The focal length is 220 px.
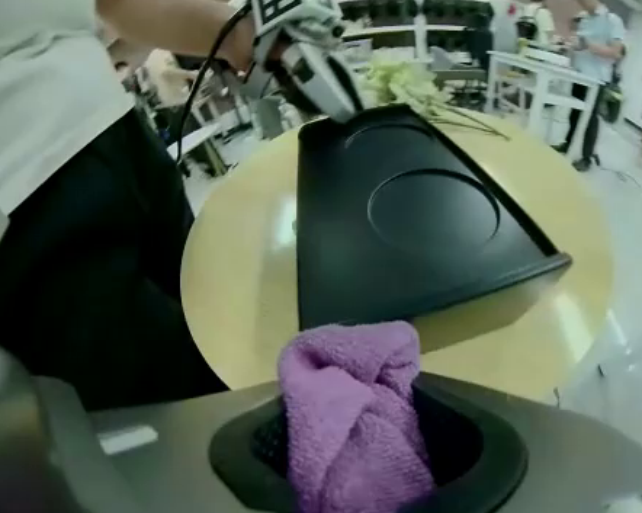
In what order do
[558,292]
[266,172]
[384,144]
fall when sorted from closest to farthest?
[558,292] < [384,144] < [266,172]

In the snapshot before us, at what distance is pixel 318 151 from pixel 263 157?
0.260 meters

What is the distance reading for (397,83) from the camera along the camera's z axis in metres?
0.334

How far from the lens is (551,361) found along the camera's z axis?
0.091 m

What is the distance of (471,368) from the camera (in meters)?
0.115

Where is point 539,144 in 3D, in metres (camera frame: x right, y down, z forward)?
(0.352, -0.199, 0.226)

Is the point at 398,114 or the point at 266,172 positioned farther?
the point at 266,172

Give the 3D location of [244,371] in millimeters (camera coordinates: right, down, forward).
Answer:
(-70, 98, 178)

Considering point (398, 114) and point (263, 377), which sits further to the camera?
point (398, 114)

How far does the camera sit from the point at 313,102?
20.8cm

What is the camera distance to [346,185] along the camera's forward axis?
175 mm

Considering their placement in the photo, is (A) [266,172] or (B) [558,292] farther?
(A) [266,172]

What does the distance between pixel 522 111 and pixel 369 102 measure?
5.858ft

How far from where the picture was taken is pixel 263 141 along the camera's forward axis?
2.691 m

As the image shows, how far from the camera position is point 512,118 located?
1.629 m

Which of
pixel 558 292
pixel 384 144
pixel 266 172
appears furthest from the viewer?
pixel 266 172

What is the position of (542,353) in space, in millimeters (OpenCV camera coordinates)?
(155, 72, 97)

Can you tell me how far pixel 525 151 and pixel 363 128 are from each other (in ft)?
0.858

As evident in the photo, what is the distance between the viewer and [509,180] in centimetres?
19.9

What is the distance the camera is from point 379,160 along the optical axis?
180mm

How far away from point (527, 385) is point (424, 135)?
23.3cm

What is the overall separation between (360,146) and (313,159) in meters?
0.050
